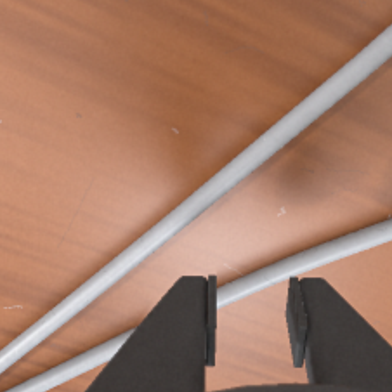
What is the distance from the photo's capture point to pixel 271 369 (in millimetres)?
168

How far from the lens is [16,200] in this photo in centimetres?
13.8

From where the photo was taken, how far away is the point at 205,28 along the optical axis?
0.116m

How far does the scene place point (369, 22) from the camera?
0.374 feet
